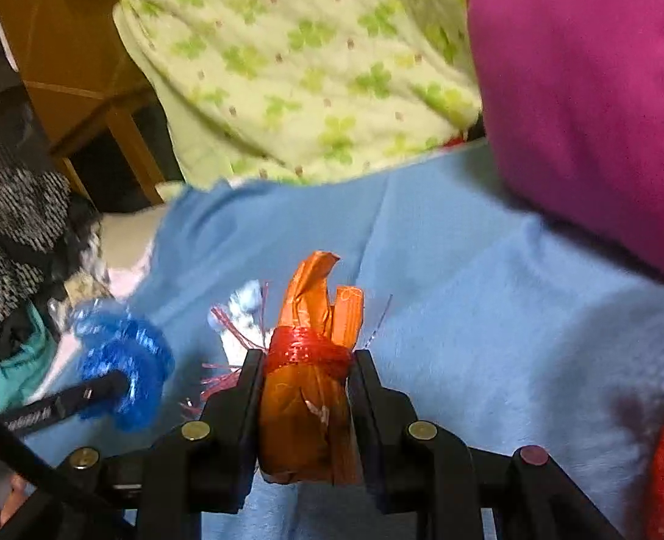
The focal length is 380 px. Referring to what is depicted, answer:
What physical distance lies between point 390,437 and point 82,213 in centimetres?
115.9

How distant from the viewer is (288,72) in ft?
2.902

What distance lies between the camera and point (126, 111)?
37.10 inches

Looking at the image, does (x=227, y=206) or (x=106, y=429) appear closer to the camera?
(x=106, y=429)

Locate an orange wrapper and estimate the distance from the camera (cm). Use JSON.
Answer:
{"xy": [307, 415], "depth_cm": 9.7}

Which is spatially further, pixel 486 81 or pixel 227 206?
pixel 227 206

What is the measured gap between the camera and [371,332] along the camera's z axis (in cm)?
33.0

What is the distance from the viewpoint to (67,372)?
0.506 meters

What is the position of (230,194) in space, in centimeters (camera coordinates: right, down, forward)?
(-20.3, -15.2, 72.2)

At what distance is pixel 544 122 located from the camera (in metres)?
0.275

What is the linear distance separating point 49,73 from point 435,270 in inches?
51.85

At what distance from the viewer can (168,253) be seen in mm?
704

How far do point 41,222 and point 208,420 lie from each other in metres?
1.060

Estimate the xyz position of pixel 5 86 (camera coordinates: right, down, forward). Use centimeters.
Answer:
(-392.4, -222.3, 280.7)

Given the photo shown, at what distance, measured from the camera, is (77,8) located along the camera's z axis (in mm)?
755

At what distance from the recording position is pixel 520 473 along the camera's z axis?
0.067 meters

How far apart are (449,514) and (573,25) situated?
0.305 metres

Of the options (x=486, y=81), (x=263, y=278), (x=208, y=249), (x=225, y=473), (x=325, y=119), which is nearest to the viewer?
(x=225, y=473)
